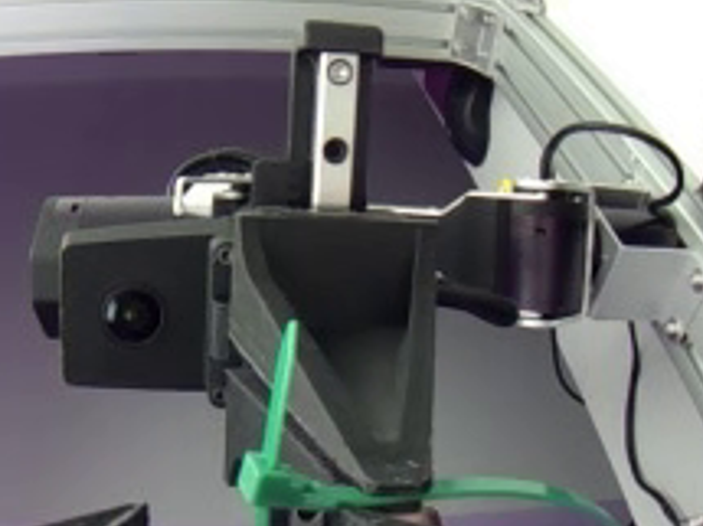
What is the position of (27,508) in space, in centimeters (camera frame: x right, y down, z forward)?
(-62.5, 47.6, 129.4)

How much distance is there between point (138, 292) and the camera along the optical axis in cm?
20.6

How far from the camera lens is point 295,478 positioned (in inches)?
4.31

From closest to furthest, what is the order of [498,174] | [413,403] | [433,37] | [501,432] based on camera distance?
[413,403] < [433,37] < [498,174] < [501,432]

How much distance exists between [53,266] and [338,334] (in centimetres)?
12.6

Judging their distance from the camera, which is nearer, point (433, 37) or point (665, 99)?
point (665, 99)

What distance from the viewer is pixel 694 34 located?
456mm

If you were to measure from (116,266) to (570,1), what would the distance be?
563mm

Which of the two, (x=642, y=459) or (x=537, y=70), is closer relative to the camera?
(x=642, y=459)

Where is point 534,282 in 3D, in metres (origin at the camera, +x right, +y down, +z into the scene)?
(0.096, 0.009, 0.380)

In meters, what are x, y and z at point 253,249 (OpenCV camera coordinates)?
(-0.022, -0.003, 0.166)

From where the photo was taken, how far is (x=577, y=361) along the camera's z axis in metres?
0.63

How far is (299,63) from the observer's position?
190 millimetres

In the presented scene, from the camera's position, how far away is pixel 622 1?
547 millimetres

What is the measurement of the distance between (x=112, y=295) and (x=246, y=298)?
2.35 inches

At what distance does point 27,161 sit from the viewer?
221.7 centimetres

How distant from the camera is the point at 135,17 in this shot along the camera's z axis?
2.142 ft

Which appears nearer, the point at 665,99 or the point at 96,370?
the point at 96,370

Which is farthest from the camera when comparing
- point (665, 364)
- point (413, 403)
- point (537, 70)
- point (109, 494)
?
point (109, 494)

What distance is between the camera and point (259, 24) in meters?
0.68

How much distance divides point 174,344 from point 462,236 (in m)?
0.22

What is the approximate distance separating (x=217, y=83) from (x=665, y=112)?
236.1cm

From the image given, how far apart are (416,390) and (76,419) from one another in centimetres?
149.5
